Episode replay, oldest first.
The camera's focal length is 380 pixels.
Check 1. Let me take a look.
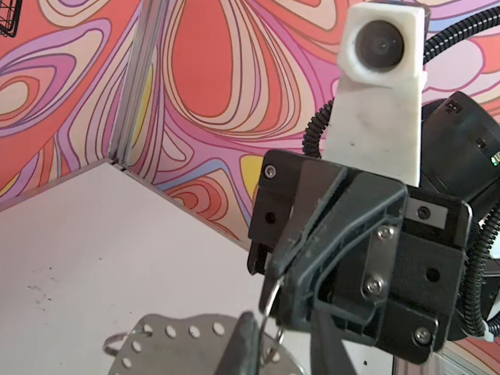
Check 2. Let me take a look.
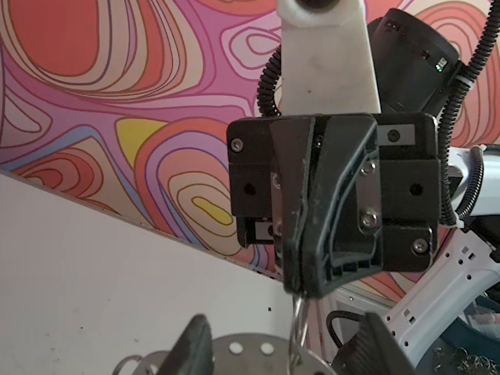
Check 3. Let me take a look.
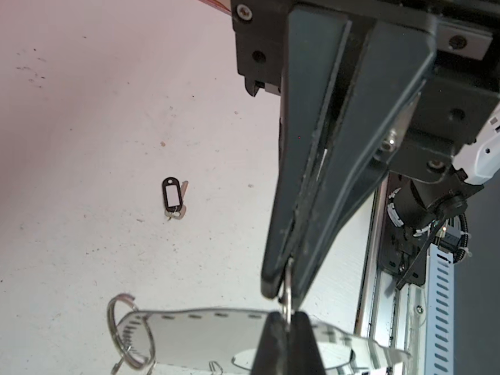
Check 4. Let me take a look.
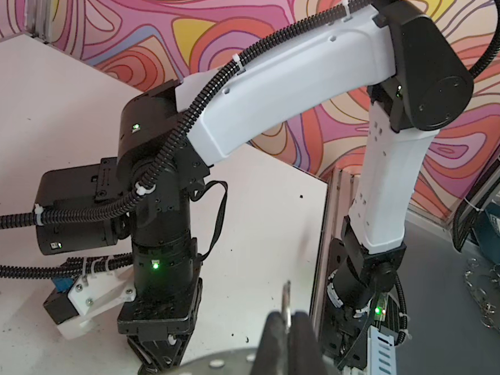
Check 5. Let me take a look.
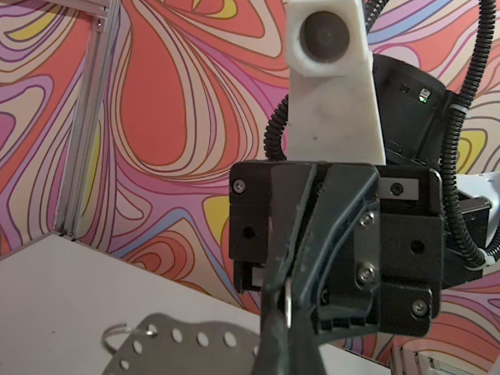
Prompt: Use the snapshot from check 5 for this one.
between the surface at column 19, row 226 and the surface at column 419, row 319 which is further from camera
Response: The surface at column 19, row 226

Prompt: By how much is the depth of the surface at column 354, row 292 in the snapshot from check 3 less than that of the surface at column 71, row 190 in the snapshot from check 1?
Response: 28.3 cm

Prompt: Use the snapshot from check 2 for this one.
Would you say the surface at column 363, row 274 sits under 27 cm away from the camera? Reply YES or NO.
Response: YES

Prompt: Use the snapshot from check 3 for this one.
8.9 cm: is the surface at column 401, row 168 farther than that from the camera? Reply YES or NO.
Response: YES

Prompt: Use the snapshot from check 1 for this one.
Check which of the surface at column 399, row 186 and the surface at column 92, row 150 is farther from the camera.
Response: The surface at column 92, row 150

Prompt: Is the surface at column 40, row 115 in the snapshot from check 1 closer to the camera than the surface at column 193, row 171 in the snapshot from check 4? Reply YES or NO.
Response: NO

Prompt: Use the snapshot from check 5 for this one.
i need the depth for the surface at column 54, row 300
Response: 68.5 cm

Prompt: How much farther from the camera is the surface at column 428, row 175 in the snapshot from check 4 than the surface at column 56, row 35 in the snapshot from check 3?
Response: 19.9 cm

